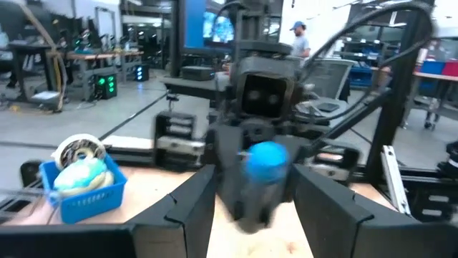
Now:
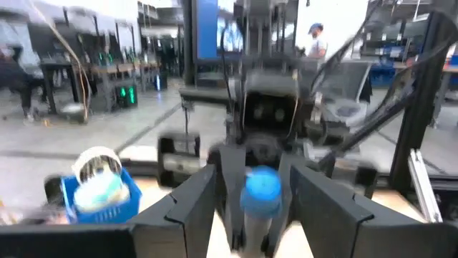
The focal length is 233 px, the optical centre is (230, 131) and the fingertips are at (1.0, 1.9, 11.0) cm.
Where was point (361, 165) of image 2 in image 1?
[347, 147]
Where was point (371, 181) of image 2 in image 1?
[351, 169]
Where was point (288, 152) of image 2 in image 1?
[279, 135]
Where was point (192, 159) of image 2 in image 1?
[186, 139]
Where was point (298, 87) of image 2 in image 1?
[291, 71]
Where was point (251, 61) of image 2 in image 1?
[247, 46]
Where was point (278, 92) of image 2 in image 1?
[274, 74]
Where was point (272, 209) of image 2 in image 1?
[274, 178]
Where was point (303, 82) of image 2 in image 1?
[296, 68]
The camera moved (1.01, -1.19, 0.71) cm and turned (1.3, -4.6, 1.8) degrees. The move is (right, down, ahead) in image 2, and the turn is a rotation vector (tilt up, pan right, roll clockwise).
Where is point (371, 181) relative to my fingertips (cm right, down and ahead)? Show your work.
Same point in image 1: (351, 169)
Lens distortion: small
With the camera's turn undone = (351, 169) rotated by (-1.3, 4.6, -1.8) degrees = (378, 172)
Shift in y = 172 - 181 = -9 px, too small to triangulate
Estimated depth ≈ 18.9 cm
Right of the camera ≈ 11.6 cm
Down from the camera ≈ 4.1 cm
From the fingertips = (right, down, depth) - fingertips = (11.6, 4.1, 18.9) - (1.0, 1.9, 11.0) = (10.6, 2.2, 7.9) cm
Between the fingers? no
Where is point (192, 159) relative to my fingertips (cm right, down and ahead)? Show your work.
Same point in image 1: (186, 139)
Lens distortion: small
With the camera's turn undone = (186, 139) rotated by (-1.3, 4.6, -1.8) degrees = (205, 145)
Shift in y = 145 - 159 = -14 px
Pixels from centre = 145 - 131 = 14 px
Depth = (focal length * move down - pixels from centre * move ahead) / shift = (233 * (-1.19) - 14 * 0.71) / (-14) = (-277.27 - 9.94) / (-14) = -287.21 / (-14) = 20.5 cm
Right of the camera = (x - centre x) * depth / focal length = (192 - 230) * 20.5 / 233 = -3.3 cm
Down from the camera = (y - centre y) * depth / focal length = (159 - 131) * 20.5 / 233 = 2.5 cm
From the fingertips = (right, down, depth) - fingertips = (-3.3, 2.5, 20.5) - (1.0, 1.9, 11.0) = (-4.3, 0.6, 9.5) cm
Between the fingers? no
